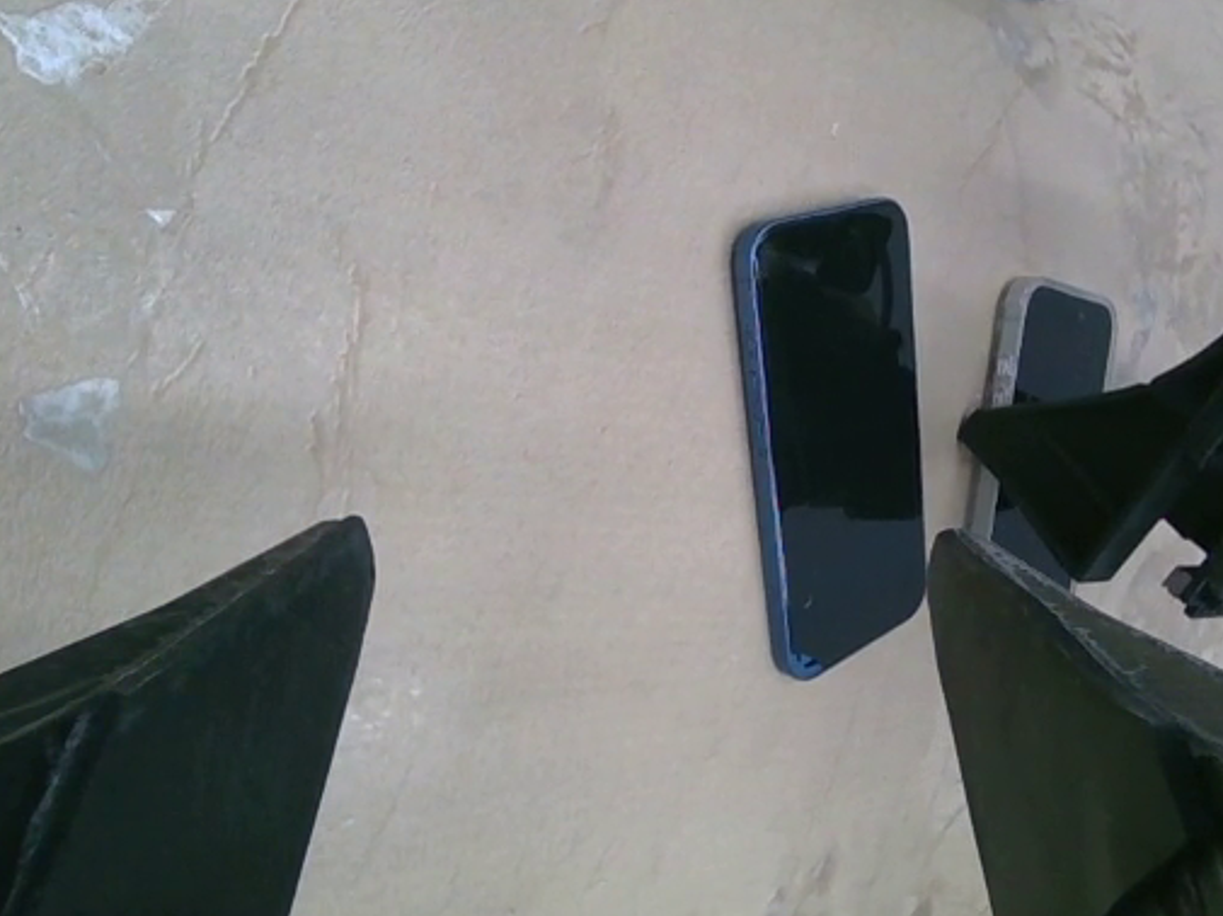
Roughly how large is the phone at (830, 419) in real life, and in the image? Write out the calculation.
Actual size ≈ 14.5 cm
Edges: (819, 212), (844, 657)
Apparent size = sqrt((844 - 819)^2 + (657 - 212)^2) = 446 px
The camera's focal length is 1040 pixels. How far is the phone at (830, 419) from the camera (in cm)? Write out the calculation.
Distance = focal length * actual size / apparent size = 1040 * 14.5 / 446 = 33.8 cm
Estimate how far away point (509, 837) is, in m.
0.270
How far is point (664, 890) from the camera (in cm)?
31.0
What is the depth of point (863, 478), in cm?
33.9
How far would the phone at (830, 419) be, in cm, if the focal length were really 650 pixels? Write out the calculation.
Distance = focal length * actual size / apparent size = 650 * 14.5 / 446 = 21.1 cm
